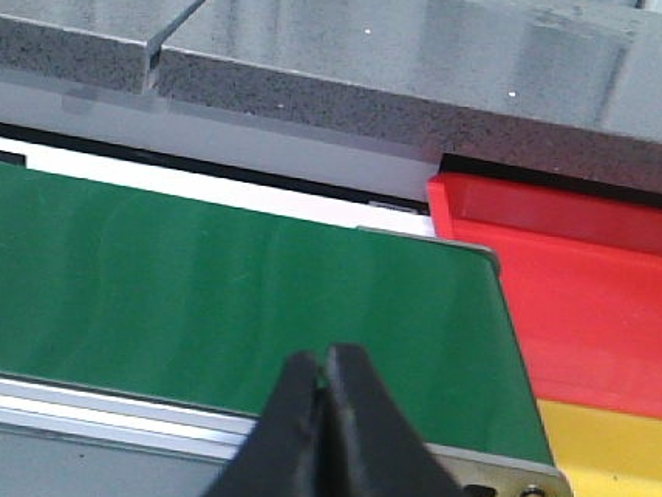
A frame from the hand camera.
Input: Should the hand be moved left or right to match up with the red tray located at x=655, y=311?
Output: Right.
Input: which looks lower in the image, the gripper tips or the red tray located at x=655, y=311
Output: The gripper tips.
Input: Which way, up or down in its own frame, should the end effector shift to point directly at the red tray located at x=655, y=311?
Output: Down.
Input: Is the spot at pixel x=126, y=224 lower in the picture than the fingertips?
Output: No.
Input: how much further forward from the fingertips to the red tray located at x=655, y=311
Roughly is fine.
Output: 34 cm.
